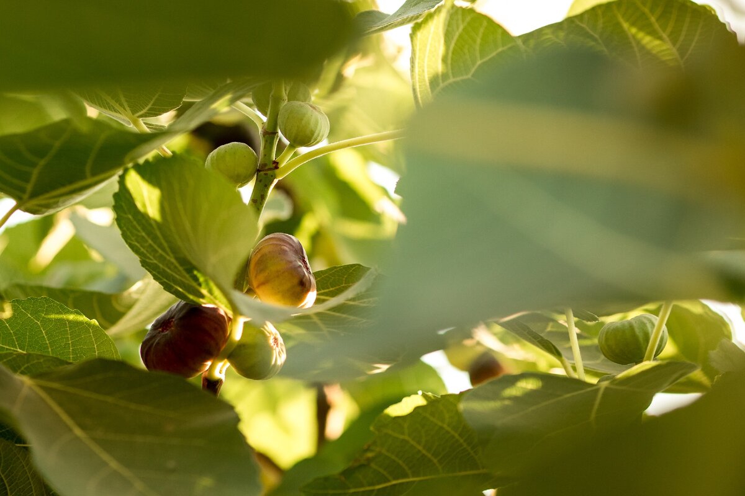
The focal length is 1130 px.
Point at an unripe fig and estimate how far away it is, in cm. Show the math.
Position in the image: (185, 339)
Edges: (142, 361), (228, 317)
Apparent size = √((228 - 142)² + (361 - 317)²) = 97 px
Physical size ≈ 4.5 cm
Distance from the camera = focal length · physical size / apparent size = 1130 · 4.5 / 97 = 52.4 cm
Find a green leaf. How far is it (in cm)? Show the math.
Position in the image: (557, 410)
Edges: (477, 433), (693, 368)
Apparent size = √((693 - 477)² + (433 - 368)²) = 226 px
Physical size ≈ 10.1 cm
Distance from the camera = focal length · physical size / apparent size = 1130 · 10.1 / 226 = 50.5 cm
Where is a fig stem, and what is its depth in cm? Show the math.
Position in the image: (268, 149)
Edges: (259, 216), (280, 79)
Apparent size = √((280 - 259)² + (216 - 79)²) = 139 px
Physical size ≈ 6.9 cm
Distance from the camera = focal length · physical size / apparent size = 1130 · 6.9 / 139 = 56.1 cm
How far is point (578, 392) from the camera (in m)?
0.507
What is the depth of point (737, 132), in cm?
36.6
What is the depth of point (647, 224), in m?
0.343
